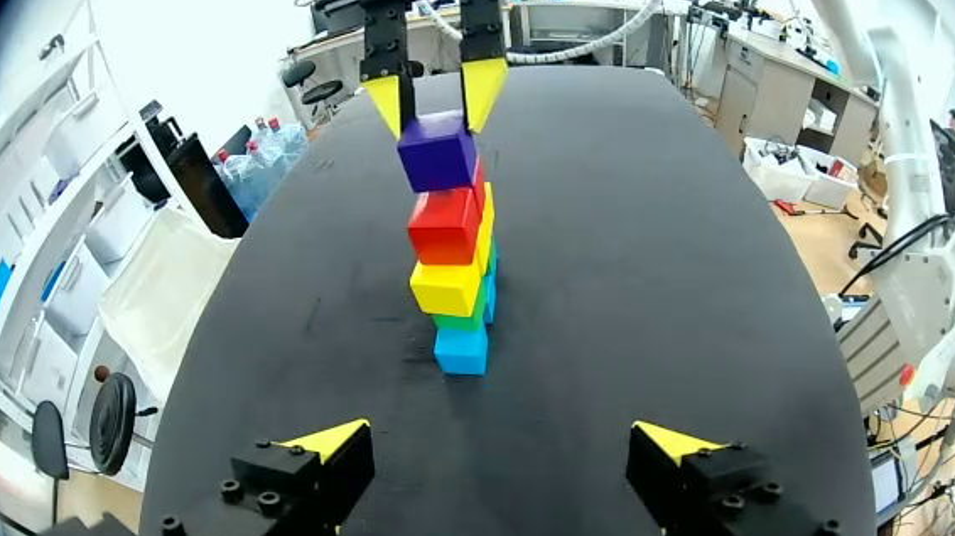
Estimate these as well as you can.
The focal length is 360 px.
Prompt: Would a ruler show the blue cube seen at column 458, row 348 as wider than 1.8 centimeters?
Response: yes

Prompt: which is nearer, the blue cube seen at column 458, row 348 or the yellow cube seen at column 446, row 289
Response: the yellow cube

